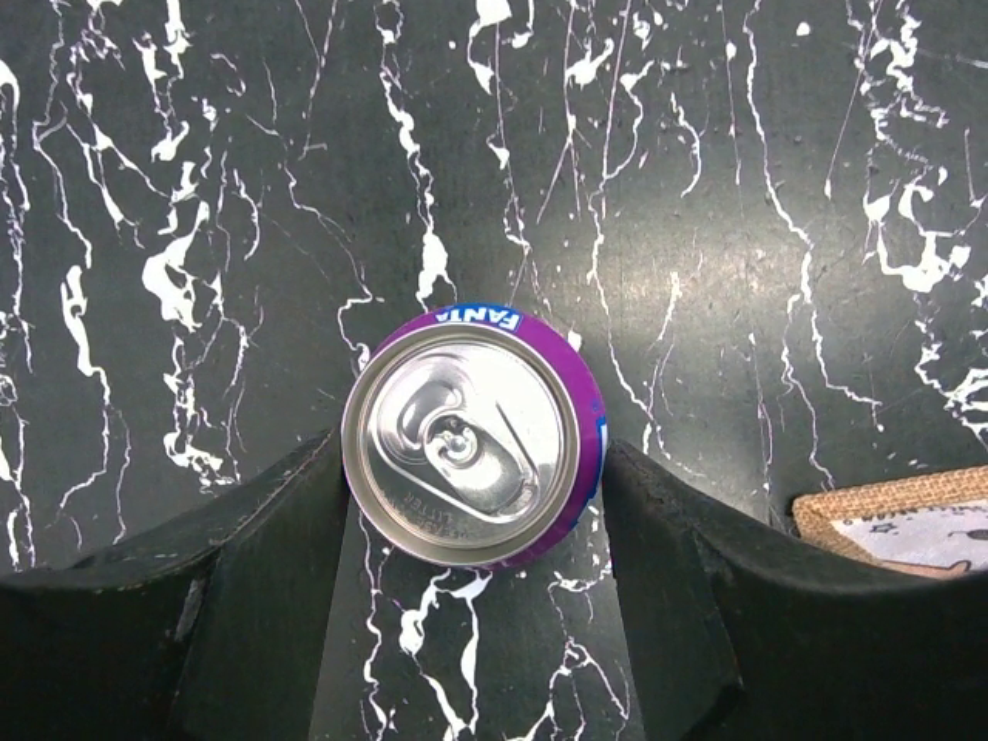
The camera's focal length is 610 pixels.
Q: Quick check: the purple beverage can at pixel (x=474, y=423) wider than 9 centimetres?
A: no
